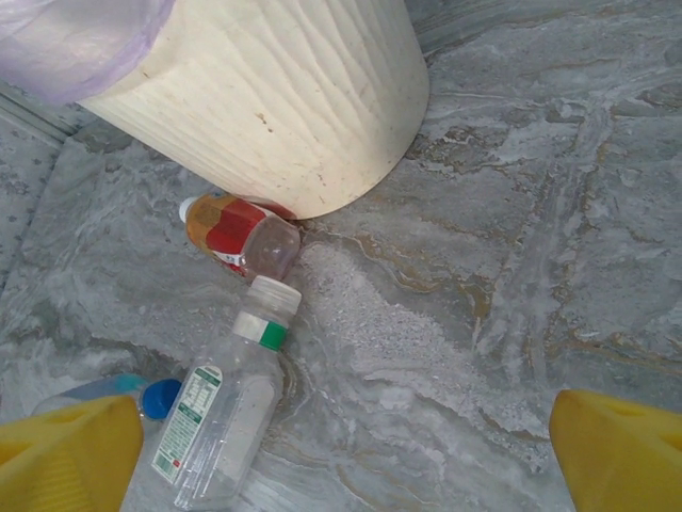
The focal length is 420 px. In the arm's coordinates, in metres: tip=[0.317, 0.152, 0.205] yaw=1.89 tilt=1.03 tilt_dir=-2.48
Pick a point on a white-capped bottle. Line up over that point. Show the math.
White-capped bottle: at (229, 411)
Where the gripper would land: (508, 450)
Offset right in the picture ≈ -0.165 m
Offset up in the picture ≈ 0.029 m
Picture right, in the arm's axes = (cos(yaw), sin(yaw)) = (cos(1.89), sin(1.89)) = (-0.314, 0.949)
Picture up, in the arm's axes = (-sin(yaw), cos(yaw)) = (-0.949, -0.314)
Move = offset right × picture right + offset up × picture up = -0.165 × (-0.314, 0.949) + 0.029 × (-0.949, -0.314) = (0.024, -0.166) m
Goal = tip + move = (0.317, 0.152) + (0.024, -0.166) = (0.341, -0.014) m
Distance to move = √(0.024² + (-0.166)²) = 0.168 m
Lined up to begin with (within 0.02 m)? 0.168 ≥ 0.02, so no
